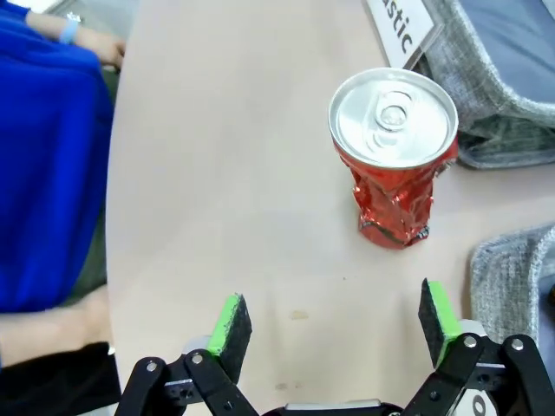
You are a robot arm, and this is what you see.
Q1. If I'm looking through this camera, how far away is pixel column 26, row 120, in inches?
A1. Somewhere near 8.5 in.

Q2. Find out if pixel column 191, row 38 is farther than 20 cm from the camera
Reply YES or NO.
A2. YES

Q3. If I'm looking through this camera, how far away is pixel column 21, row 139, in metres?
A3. 0.214 m or so.

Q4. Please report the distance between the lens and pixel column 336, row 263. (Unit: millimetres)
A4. The camera is 223 mm from pixel column 336, row 263.

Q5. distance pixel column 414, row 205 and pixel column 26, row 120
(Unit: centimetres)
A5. About 31.8 cm apart.

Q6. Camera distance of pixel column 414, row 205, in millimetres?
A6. I'd estimate 136 mm.

